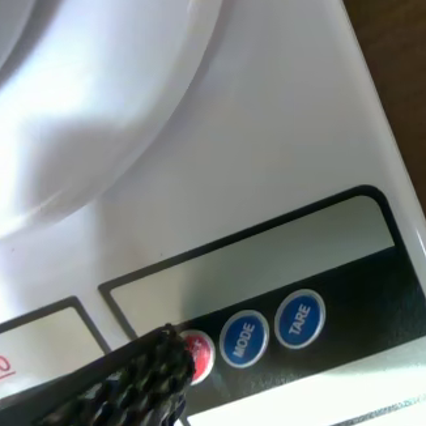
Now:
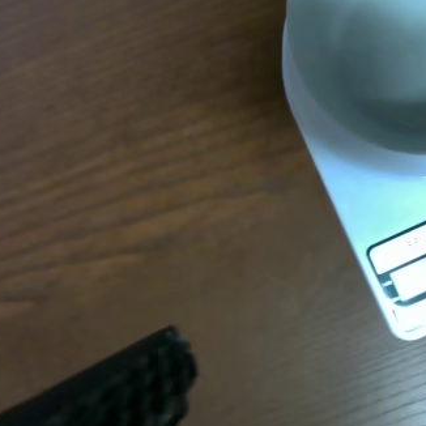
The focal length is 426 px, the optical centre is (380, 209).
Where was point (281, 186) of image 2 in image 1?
out of view
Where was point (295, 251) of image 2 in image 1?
out of view
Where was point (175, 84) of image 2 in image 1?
out of view
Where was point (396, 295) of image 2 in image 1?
out of view
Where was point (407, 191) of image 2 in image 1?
out of view
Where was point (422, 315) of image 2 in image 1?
out of view
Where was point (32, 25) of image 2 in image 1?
out of view
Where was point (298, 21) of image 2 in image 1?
out of view
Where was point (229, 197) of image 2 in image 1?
out of view
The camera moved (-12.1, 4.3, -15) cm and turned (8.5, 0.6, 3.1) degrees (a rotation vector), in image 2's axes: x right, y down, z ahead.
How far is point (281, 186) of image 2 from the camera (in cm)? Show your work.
Match in image 1: out of view, so can't triangulate
Depth ≈ 26.1 cm
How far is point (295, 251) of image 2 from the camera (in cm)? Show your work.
Match in image 1: out of view, so can't triangulate
Depth ≈ 26.1 cm
